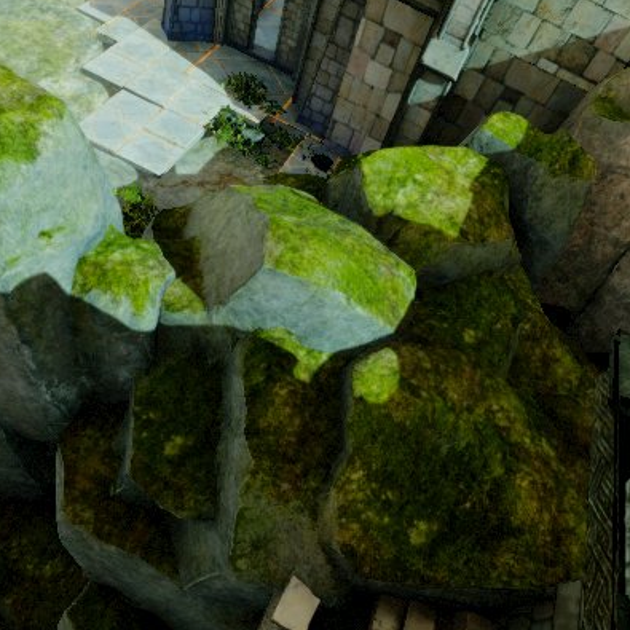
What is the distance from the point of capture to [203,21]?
50.3 feet

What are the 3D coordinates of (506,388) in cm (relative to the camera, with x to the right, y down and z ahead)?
(240, 94, 628)

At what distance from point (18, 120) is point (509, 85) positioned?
10.1m

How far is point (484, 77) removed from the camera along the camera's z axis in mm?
11643

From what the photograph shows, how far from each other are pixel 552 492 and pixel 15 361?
6148 millimetres

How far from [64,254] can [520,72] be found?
33.4 feet

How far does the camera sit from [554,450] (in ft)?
19.5

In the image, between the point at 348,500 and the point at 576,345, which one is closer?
the point at 348,500

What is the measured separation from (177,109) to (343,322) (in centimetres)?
1004

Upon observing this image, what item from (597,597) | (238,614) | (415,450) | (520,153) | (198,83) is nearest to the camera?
(597,597)

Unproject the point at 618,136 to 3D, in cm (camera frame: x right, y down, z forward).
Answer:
(521, -303, 888)

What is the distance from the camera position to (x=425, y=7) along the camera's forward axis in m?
11.1

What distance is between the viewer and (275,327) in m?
6.20

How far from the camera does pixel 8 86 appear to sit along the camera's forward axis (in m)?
5.33

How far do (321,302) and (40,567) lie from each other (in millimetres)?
7536

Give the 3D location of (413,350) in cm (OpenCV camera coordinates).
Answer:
(122, 45, 621)

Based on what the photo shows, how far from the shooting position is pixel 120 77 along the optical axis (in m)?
13.9

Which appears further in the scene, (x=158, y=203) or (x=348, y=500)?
(x=158, y=203)

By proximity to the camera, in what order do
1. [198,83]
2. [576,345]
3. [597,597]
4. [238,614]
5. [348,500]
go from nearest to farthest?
[597,597], [348,500], [238,614], [576,345], [198,83]

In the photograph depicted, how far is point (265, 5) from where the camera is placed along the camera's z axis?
18.1 metres

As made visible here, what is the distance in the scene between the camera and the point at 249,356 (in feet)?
19.7

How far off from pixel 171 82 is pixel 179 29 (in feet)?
6.90

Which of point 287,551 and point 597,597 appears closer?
point 597,597
